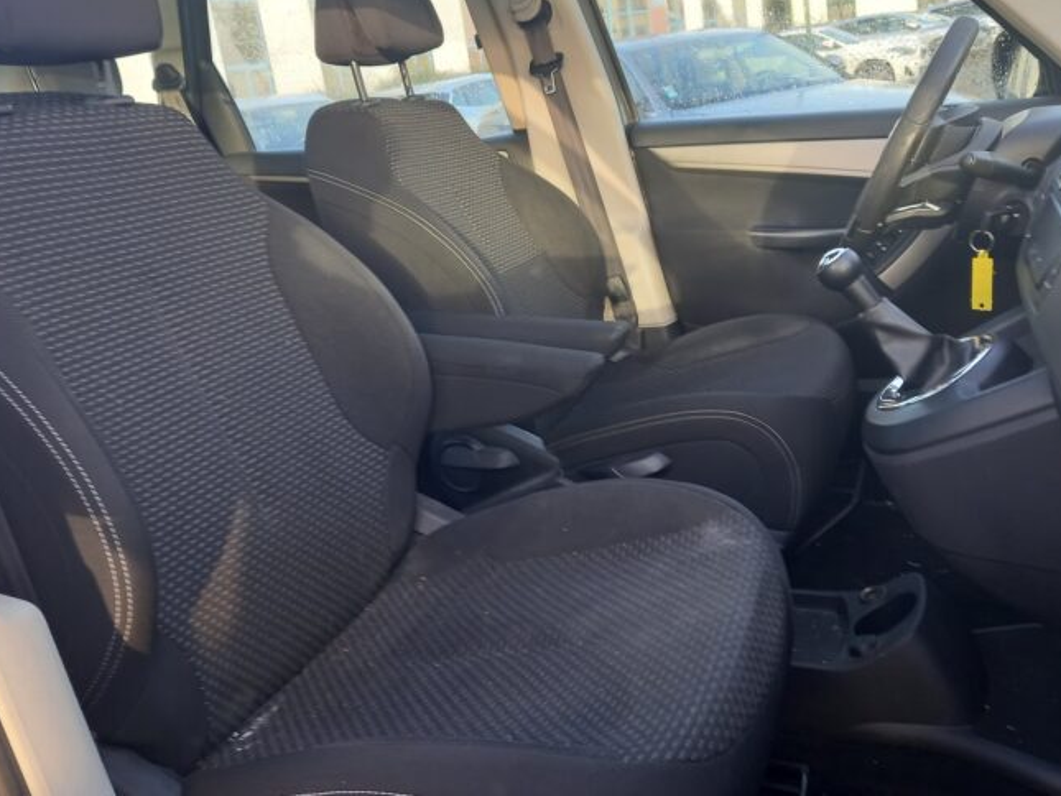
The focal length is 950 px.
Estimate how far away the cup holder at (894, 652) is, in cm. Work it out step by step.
Edge pixels: (790, 657), (976, 657)
Actual size ≈ 23.8 cm
Size in pixels = 976 − 790 = 186 px
Depth = focal length × actual size ÷ size in pixels = 950 × 23.8 ÷ 186 = 121.6 cm
